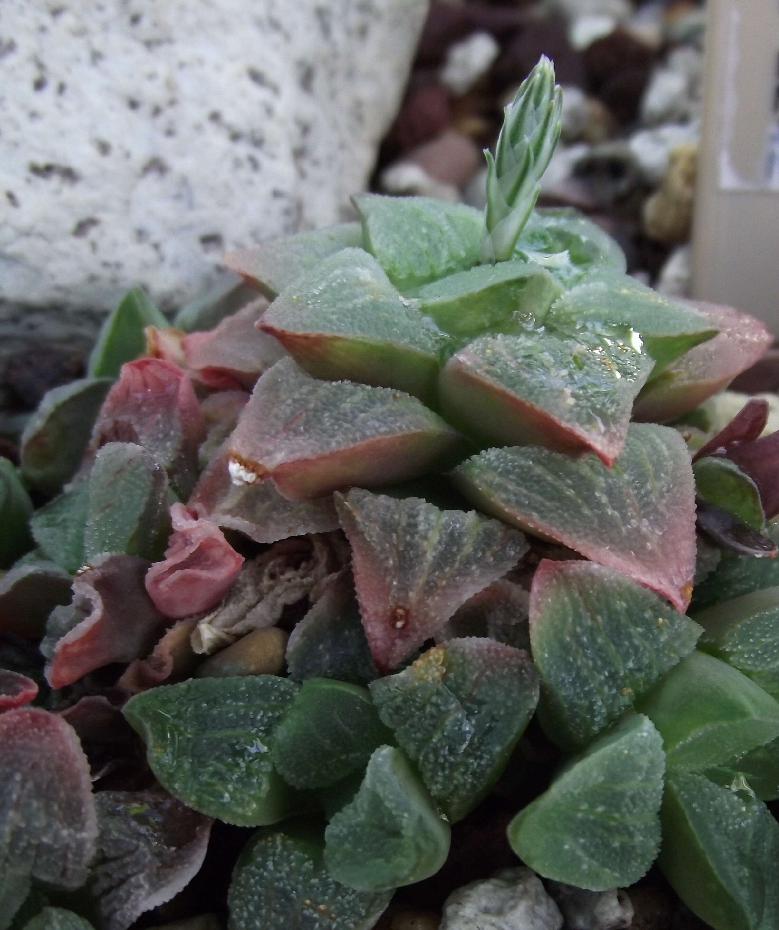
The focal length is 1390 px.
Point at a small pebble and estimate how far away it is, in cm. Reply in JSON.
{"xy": [248, 656], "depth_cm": 9.6}
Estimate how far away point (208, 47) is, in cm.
13.3
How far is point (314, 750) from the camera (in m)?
0.090
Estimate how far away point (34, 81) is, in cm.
12.2
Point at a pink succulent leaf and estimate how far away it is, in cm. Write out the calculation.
Location: (601, 503)
Edges: (456, 468), (694, 529)
Size in the image = sqrt((694 - 456)**2 + (529 - 468)**2) = 246 px
Real size ~ 1.6 cm
Distance from the camera = focal length * real size / size in the image = 1390 * 1.6 / 246 = 9.0 cm
